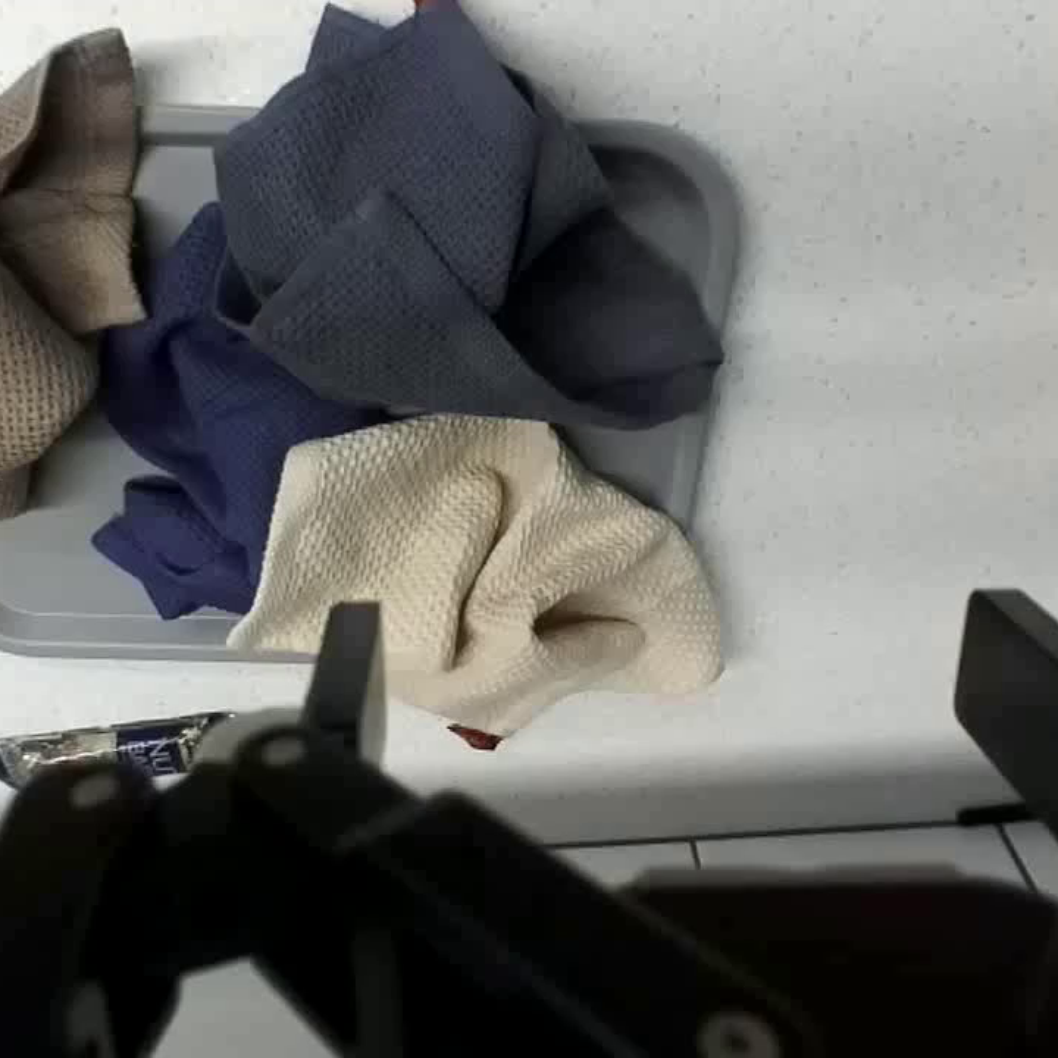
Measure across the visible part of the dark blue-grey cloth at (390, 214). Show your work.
True size ≈ 18.4 cm
Edge pixels: (276, 93), (586, 422)
Size in the image = sqrt((586 - 276)^2 + (422 - 93)^2) = 452 px
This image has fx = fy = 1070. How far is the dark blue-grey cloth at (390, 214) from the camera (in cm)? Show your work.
Depth = focal length * true size / size in the image = 1070 * 18.4 / 452 = 43.6 cm
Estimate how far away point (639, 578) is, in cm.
56.5
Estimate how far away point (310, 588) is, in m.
0.519
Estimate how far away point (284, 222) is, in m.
0.423
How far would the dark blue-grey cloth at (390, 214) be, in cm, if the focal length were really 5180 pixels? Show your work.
Depth = focal length * true size / size in the image = 5180 * 18.4 / 452 = 210.9 cm
